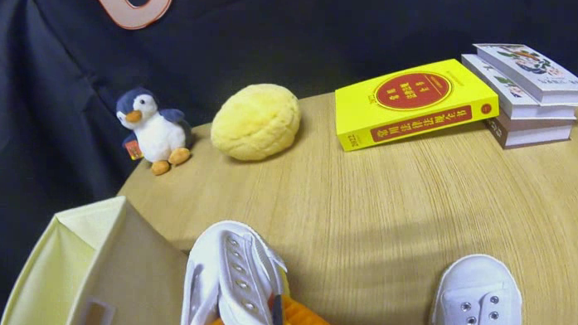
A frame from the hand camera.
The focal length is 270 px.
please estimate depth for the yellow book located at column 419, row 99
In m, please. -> 0.347 m
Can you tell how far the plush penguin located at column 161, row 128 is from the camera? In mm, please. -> 567 mm
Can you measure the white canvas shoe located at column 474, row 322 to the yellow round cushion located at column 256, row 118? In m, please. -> 0.413 m
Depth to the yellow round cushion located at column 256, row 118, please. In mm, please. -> 423 mm
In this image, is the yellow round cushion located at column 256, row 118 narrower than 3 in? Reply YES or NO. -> NO
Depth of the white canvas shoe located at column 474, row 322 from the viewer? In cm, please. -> 12.7 cm
